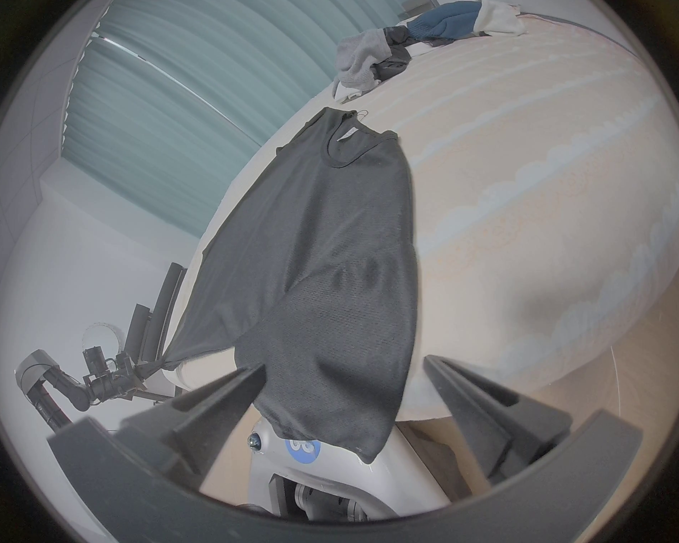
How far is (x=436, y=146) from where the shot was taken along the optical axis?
124mm

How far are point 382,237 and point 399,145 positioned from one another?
0.111 meters

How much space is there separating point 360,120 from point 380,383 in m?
0.324

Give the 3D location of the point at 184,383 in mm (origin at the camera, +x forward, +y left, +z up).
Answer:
(315, 367, -264)

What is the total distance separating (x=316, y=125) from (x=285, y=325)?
0.402 meters

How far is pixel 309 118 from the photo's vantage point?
1.660 feet

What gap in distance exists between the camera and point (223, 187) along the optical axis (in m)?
1.655

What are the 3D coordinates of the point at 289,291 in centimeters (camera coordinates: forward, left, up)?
(15.1, 4.2, -1.6)

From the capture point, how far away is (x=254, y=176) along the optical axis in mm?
575

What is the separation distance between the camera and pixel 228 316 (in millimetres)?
214

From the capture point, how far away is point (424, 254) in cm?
10.0

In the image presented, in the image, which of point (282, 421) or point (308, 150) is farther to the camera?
point (308, 150)

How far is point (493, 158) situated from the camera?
8.9cm

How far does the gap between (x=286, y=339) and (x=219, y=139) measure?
6.345ft

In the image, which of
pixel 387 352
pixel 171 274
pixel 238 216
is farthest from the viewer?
pixel 171 274

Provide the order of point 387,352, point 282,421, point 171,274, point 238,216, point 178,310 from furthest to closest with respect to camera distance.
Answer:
point 171,274 → point 178,310 → point 238,216 → point 282,421 → point 387,352

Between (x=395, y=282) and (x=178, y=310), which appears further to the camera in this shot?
(x=178, y=310)

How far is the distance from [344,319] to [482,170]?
0.130 metres

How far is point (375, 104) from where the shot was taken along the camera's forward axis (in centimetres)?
23.5

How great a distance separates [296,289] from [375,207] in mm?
88

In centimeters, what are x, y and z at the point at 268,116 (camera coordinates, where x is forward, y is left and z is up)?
(116.4, 57.0, 124.7)

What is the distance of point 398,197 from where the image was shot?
123 mm

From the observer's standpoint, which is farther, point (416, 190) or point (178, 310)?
point (178, 310)
